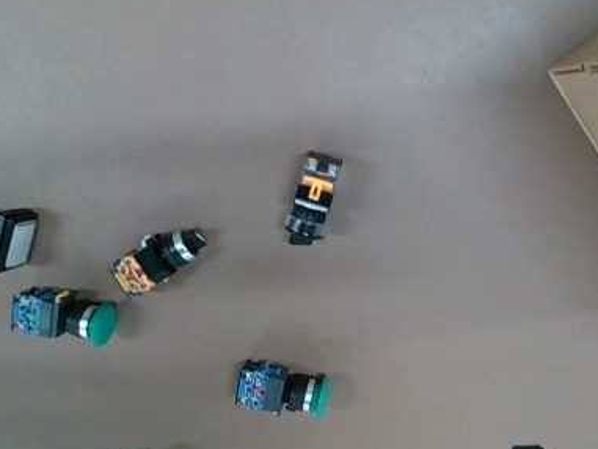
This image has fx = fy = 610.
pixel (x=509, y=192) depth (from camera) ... 50 centimetres
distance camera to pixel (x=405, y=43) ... 49 centimetres
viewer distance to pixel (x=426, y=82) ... 49 centimetres
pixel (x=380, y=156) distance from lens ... 51 centimetres
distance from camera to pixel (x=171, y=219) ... 54 centimetres
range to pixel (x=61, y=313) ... 54 centimetres
